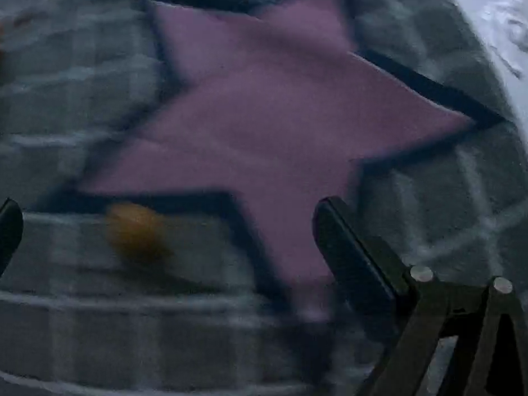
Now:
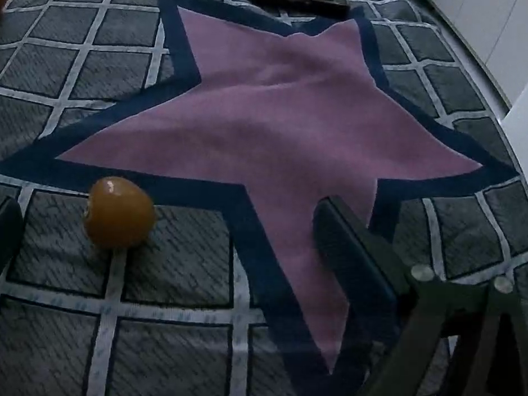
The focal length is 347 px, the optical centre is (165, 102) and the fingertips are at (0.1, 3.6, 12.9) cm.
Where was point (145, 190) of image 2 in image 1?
[154, 209]
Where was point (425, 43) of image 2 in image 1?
out of view
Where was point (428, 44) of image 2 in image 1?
out of view
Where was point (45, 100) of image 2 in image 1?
[58, 139]
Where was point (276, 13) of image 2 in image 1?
out of view
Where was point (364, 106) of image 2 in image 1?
[345, 78]
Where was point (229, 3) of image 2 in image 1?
out of view
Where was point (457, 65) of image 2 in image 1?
[440, 0]
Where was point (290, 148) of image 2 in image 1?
[277, 142]
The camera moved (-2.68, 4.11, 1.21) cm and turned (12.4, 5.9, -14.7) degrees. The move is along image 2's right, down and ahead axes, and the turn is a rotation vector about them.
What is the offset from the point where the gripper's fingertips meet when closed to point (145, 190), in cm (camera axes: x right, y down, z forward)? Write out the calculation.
Same point in image 1: (154, 209)
Lens distortion: small
Without the rotation = (154, 209) rotated by (-12.4, -5.9, 14.7) degrees = (75, 288)
Parallax in y = 288 - 190 = 98 px
Pixels from centre = 288 - 102 = 186 px
Depth = (focal length · move down - pixels from centre · move ahead) / parallax = (347 · 4.11 - 186 · 1.21) / 98 = (1426.17 - 225.06) / 98 = 1201.11 / 98 = 12.3 cm
Right of the camera = (x - centre x) · depth / focal length = (145 - 165) · 12.3 / 347 = -0.7 cm
Down from the camera = (y - centre y) · depth / focal length = (190 - 102) · 12.3 / 347 = 3.1 cm
From the fingertips = (right, down, depth) - fingertips = (-0.7, 3.1, 12.3) - (0.1, 3.6, 12.9) = (-0.8, -0.5, -0.6) cm
Is that point where the fingertips would close? yes
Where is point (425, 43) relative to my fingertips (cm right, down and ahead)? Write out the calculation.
Same point in image 1: out of view, so can't triangulate
Estimated depth ≈ 18.0 cm
Right of the camera ≈ 17.2 cm
Down from the camera ≈ -3.9 cm
From the fingertips = (right, down, depth) - fingertips = (17.2, -3.9, 18.0) - (0.1, 3.6, 12.9) = (17.1, -7.5, 5.1) cm
Is that point where the fingertips would close? no
